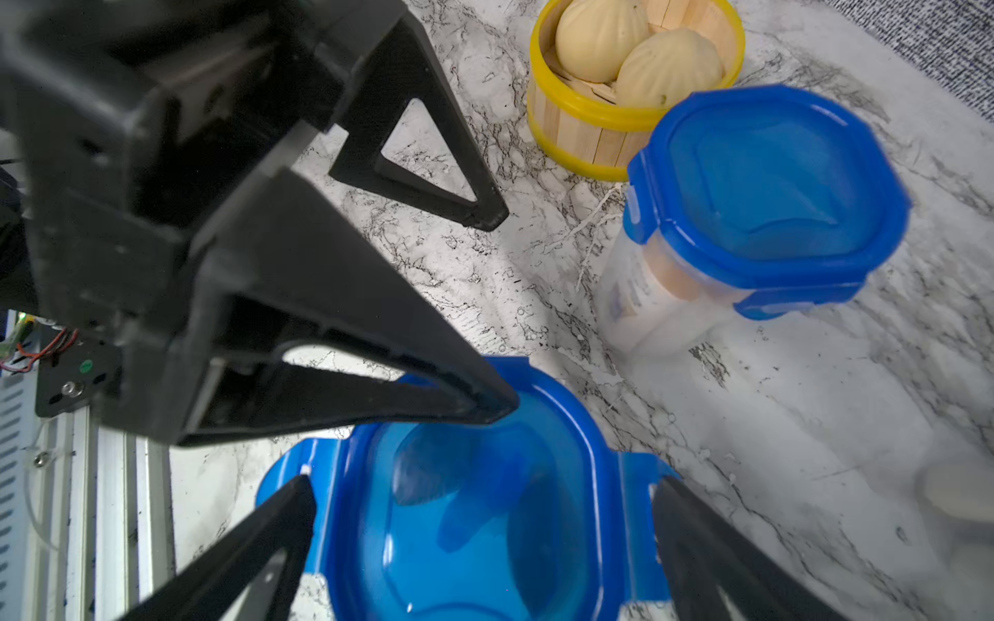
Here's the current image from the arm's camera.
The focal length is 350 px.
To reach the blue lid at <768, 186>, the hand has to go right.
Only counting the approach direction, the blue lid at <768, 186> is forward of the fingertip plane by 70 mm.
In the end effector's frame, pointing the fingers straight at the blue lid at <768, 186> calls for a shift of 103 mm to the right and 66 mm up.
